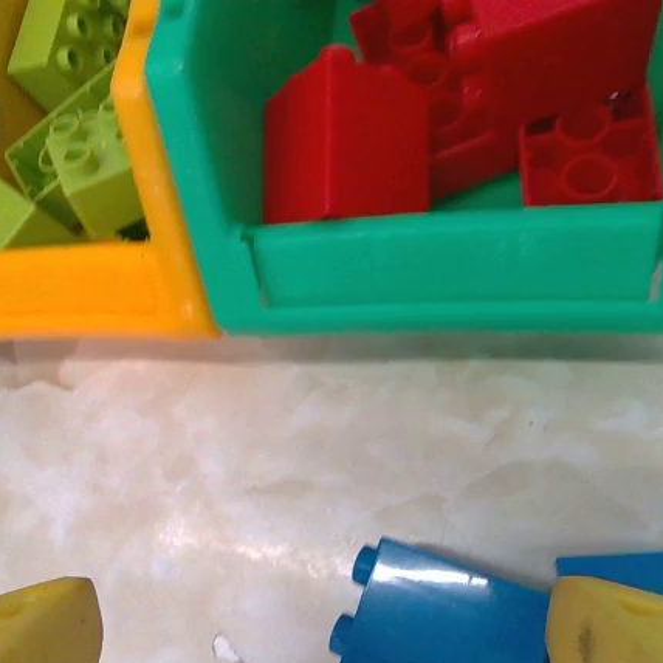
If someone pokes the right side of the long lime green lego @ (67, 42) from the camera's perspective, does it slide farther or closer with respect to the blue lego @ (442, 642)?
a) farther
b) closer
a
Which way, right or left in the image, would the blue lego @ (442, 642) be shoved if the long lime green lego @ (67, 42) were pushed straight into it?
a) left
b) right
b
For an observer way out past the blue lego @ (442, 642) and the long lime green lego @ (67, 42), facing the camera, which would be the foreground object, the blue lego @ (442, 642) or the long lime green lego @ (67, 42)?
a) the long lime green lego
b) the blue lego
a
